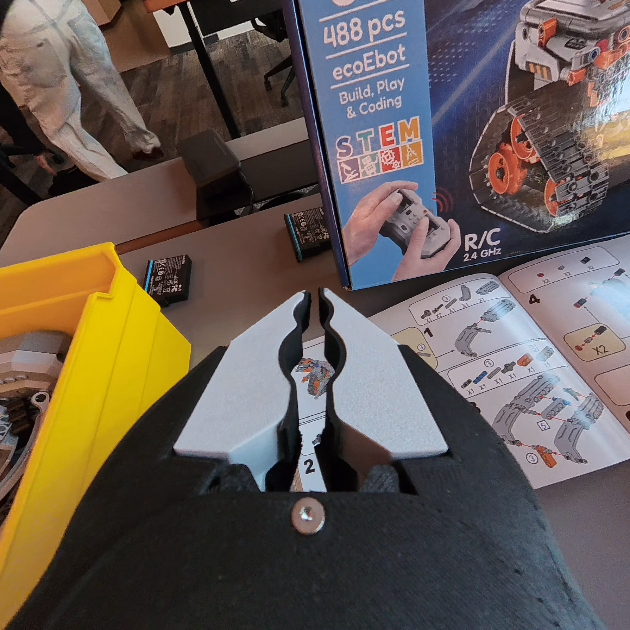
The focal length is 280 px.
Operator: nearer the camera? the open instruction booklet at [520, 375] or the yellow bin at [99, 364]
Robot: The yellow bin
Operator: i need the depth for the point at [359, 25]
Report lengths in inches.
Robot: Approx. 5.6 in
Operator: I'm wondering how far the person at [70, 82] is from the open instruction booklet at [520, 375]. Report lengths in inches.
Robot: Approx. 88.7 in
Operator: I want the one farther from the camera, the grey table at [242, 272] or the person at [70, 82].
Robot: The person
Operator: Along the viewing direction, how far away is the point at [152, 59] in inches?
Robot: Approx. 134.4 in
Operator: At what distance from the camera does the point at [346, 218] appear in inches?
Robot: Approx. 6.9 in
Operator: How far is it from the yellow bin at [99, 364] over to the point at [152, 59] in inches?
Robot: Approx. 190.5 in
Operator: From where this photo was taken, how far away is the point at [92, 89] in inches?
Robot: Approx. 63.3 in
